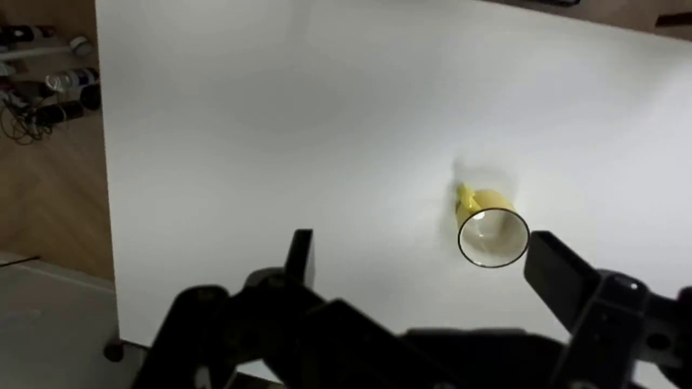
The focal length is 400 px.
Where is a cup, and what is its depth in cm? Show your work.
Pixel: (493, 228)
Endpoints: (489, 267), (494, 190)
Size in the image = √((494 - 489)² + (267 - 190)²) = 77 px
Physical size ≈ 11.1 cm
Distance from the camera = focal length · physical size / size in the image = 400 · 11.1 / 77 = 57.7 cm
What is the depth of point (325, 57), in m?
0.558
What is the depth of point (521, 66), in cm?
52.3
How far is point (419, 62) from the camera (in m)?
0.541
